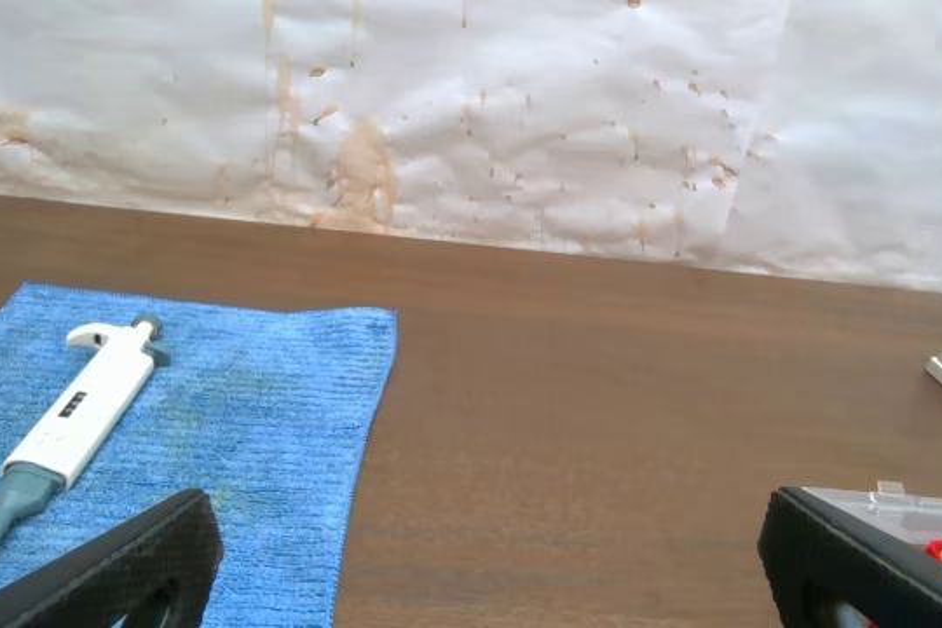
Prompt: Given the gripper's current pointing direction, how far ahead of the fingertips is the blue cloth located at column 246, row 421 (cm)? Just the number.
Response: 20

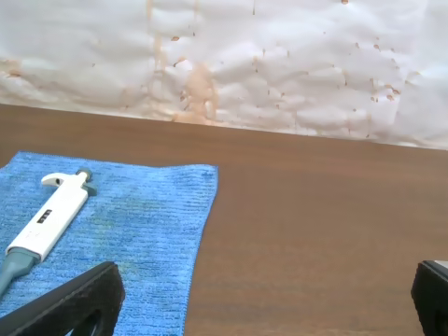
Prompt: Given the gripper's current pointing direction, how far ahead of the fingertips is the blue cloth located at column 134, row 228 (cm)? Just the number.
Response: 19

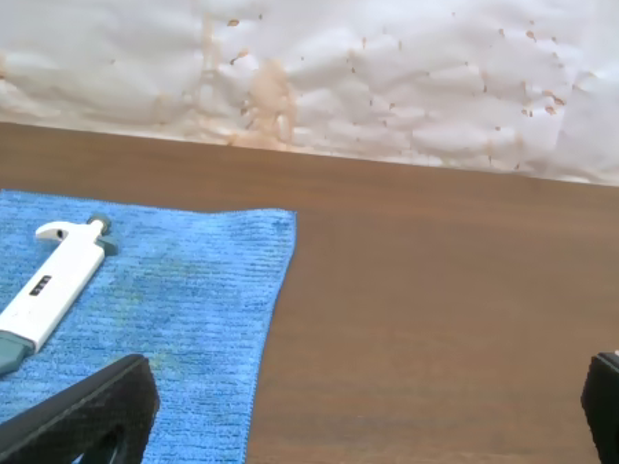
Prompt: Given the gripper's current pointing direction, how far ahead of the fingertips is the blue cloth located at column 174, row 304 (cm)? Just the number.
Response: 19

